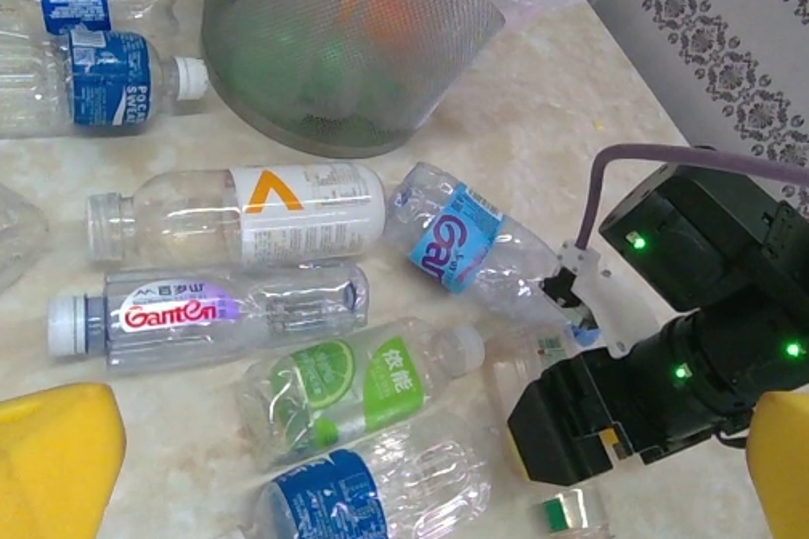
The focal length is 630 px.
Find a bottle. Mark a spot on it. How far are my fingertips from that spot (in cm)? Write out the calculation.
Where the fingertips would meet: at (436, 420), depth ≈ 9.4 cm
Bottle: at (154, 320), depth ≈ 34.2 cm
Ahead = object depth − fingertip depth = 34.2 − 9.4 = 24.8 cm
Right of the fingertips ≈ -15.1 cm
Down from the fingertips ≈ 3.7 cm
Distance = √(ahead² + right² + down²) = √(24.8² + (-15.1)² + 3.7²) = 29.3 cm
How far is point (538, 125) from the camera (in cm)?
66.4
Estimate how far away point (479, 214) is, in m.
0.49
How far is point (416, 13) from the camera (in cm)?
39.2
